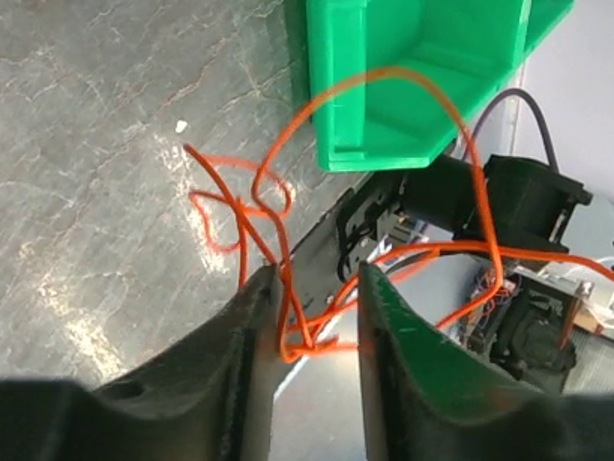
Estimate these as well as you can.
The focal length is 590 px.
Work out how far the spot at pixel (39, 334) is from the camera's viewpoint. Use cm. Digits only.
26.9

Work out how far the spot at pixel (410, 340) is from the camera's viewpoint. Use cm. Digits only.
9.3

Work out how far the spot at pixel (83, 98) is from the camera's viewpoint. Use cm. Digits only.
23.9

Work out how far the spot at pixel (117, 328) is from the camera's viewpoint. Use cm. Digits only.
31.0

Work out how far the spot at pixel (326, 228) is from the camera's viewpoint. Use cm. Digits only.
45.8

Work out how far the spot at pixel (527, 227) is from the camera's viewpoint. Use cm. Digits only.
43.9

